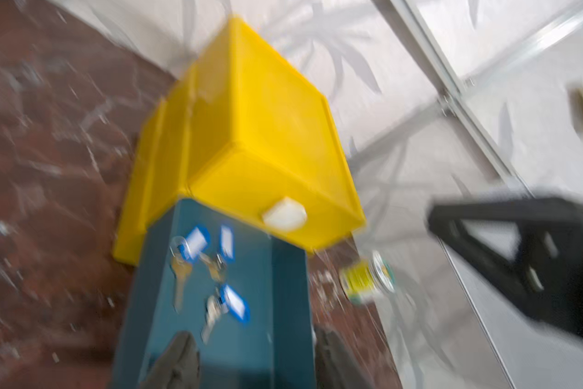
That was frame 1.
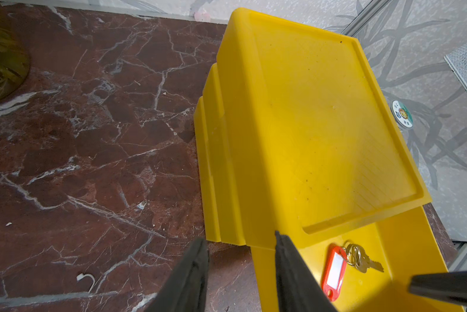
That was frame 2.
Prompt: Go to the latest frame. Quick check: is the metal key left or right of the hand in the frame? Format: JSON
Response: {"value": "right"}

